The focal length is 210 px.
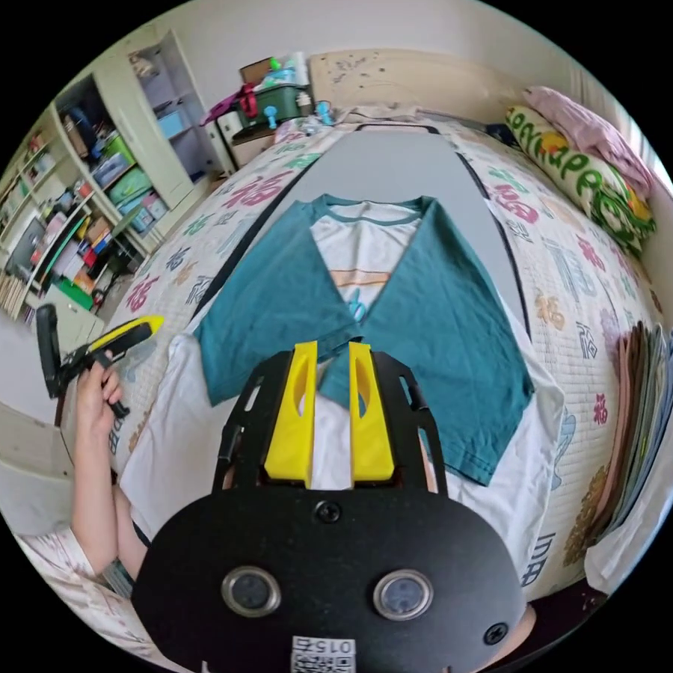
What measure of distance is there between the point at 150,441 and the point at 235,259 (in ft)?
1.53

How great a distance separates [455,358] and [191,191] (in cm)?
368.6

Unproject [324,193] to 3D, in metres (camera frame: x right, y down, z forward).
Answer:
(-0.032, -0.426, 0.552)

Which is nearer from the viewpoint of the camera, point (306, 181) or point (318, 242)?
point (318, 242)

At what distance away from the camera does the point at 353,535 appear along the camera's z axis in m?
0.04

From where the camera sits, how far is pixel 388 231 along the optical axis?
41.9cm

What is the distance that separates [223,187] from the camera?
0.86 metres

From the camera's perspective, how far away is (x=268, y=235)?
45.5 cm

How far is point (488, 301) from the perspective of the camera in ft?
0.98

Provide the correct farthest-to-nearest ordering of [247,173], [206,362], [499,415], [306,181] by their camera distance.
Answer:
[247,173]
[306,181]
[206,362]
[499,415]

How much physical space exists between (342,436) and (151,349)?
1.708ft

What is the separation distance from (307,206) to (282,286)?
281mm

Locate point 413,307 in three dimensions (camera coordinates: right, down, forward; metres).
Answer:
(0.123, -0.047, 0.325)

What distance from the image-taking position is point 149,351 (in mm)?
416

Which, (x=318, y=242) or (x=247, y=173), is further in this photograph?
(x=247, y=173)

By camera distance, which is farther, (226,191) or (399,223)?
(226,191)

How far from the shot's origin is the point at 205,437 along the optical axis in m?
0.28

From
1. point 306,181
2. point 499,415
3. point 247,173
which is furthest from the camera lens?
point 247,173

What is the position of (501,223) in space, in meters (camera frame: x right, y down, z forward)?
(0.433, -0.305, 0.417)

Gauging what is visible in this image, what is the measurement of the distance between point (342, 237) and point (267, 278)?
0.18m

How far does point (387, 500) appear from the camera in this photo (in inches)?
1.72

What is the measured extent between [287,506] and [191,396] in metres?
0.39

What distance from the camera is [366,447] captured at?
0.212ft
